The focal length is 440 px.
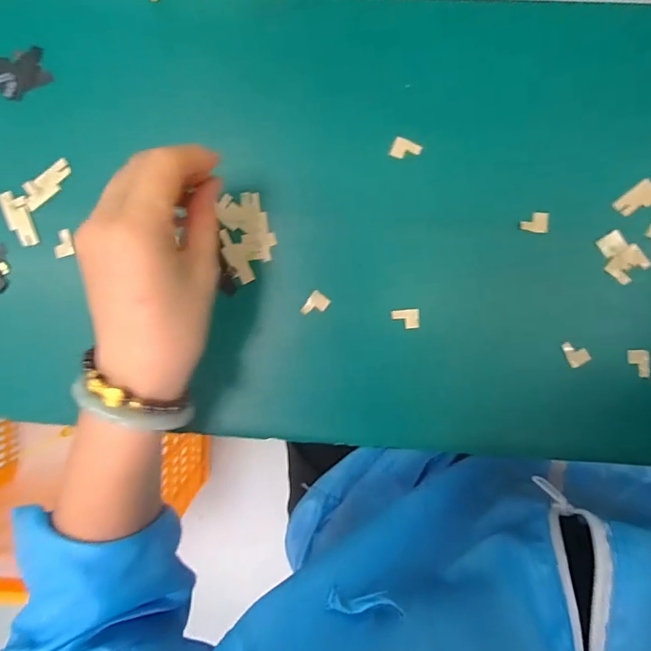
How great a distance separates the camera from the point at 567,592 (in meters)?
0.216

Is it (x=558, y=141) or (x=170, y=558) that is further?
(x=558, y=141)

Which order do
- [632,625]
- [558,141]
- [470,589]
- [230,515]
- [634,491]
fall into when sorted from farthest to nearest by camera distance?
[230,515] > [634,491] > [558,141] > [470,589] > [632,625]

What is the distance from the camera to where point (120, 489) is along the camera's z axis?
0.825 feet

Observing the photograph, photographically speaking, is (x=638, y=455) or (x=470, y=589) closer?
(x=470, y=589)

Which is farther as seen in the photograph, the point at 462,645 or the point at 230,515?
the point at 230,515

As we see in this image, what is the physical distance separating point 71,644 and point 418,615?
0.194 meters

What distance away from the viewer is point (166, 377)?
22.2 cm

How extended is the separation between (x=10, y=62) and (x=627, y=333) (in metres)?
0.474

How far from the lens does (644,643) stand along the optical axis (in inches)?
8.14

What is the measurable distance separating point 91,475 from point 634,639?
0.273 metres

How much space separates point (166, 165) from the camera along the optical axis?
196 millimetres

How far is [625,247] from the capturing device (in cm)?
29.6

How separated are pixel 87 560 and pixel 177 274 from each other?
175mm

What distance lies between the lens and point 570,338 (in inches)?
13.74

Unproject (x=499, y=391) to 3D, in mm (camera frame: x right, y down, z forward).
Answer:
(145, 54, 379)

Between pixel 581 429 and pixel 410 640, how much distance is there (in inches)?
7.94

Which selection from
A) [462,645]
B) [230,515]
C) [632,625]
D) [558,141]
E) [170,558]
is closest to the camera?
[632,625]

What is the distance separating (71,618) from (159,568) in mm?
50

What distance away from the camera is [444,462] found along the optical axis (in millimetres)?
385

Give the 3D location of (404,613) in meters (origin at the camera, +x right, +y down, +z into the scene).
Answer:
(0.044, 0.161, 0.258)

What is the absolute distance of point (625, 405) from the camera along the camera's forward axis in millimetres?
334

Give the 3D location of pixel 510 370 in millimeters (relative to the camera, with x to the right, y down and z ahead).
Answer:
(153, 37, 376)
